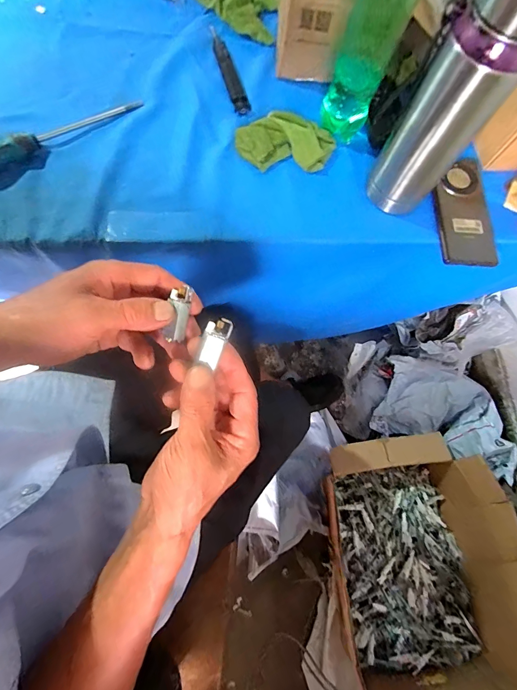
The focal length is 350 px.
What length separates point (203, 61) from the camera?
489 mm

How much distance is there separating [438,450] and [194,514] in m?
0.696

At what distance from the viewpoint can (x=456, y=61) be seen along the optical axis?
31.4 cm

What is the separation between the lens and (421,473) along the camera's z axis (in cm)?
90.7

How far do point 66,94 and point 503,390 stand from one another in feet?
3.238

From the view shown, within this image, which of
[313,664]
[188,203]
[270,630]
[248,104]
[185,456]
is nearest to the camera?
[185,456]

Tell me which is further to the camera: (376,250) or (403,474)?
(403,474)

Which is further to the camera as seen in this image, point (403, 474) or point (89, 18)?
point (403, 474)

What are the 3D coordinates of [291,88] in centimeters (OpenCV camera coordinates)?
(4.8, -37.1, 50.6)

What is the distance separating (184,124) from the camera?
468mm

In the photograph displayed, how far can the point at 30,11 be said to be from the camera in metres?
0.500

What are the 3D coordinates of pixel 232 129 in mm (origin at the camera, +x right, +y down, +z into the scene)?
(-35, -289, 470)

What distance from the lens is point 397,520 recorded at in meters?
0.850

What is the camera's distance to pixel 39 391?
17.03 inches

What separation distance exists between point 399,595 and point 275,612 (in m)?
0.328

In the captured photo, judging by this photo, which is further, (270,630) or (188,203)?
(270,630)

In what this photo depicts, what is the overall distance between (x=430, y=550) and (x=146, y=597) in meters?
0.793

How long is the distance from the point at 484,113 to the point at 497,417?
65.7cm

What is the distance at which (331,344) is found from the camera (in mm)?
1044

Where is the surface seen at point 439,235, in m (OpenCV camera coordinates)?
(0.236, -0.143, 0.460)

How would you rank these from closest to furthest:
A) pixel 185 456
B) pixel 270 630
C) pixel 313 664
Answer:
pixel 185 456 → pixel 313 664 → pixel 270 630

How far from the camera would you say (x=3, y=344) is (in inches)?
9.88

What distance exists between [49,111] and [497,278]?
692mm
